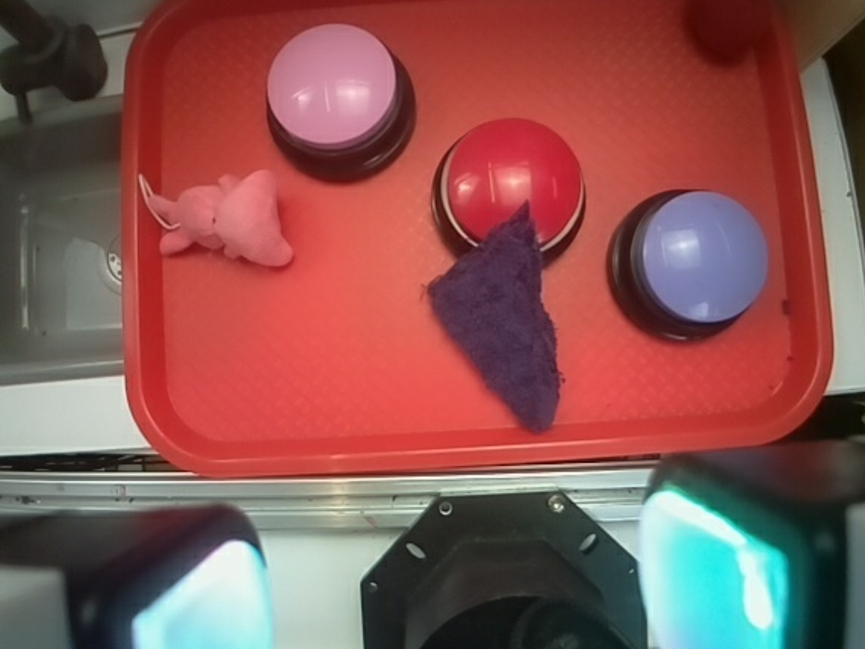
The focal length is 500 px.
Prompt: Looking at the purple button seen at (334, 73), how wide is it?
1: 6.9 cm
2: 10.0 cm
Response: 1

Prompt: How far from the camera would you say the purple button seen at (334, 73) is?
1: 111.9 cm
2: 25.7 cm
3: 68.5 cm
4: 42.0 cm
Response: 2

